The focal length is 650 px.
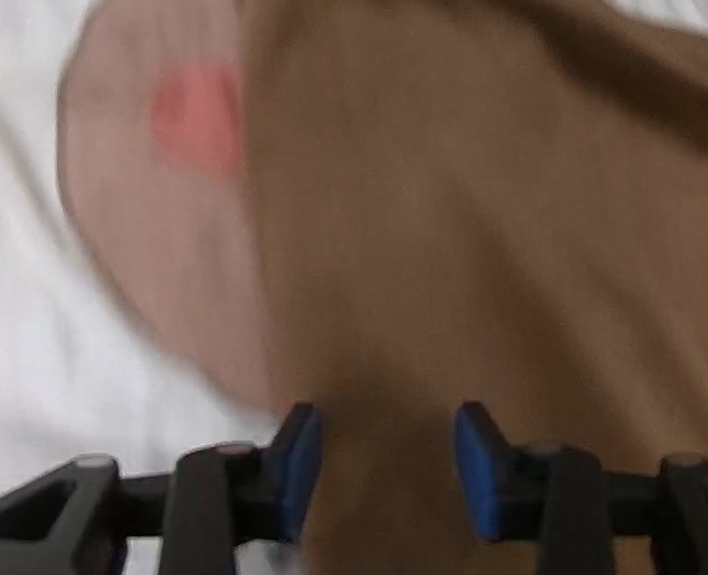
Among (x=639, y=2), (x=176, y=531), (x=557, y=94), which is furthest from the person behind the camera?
(x=639, y=2)

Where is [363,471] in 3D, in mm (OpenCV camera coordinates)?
(2, 48, 164)

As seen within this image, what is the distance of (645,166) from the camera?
0.233m

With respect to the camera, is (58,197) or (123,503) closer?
(123,503)

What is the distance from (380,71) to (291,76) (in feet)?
0.095

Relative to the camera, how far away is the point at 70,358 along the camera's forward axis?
0.166 m

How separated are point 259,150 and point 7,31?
0.095m

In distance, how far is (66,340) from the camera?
0.166 meters

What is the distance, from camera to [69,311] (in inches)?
6.57

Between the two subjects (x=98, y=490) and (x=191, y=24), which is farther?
(x=191, y=24)

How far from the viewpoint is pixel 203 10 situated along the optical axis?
194mm

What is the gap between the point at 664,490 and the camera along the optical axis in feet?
0.280

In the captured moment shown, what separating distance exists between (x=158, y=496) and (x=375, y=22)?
0.157m

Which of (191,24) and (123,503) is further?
(191,24)

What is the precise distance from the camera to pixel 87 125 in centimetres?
17.6

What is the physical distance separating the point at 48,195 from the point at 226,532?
0.425ft

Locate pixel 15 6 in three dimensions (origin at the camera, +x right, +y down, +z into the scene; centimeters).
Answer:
(-11.2, -8.9, 17.4)

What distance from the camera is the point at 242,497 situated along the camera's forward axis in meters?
0.096

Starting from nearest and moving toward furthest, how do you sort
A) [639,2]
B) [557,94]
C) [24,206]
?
1. [24,206]
2. [557,94]
3. [639,2]

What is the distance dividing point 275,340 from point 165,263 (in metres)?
0.039

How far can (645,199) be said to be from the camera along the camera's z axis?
230 millimetres

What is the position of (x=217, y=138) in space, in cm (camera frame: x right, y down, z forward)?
(-4.1, -4.4, 18.8)

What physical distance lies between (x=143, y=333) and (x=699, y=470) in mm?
142
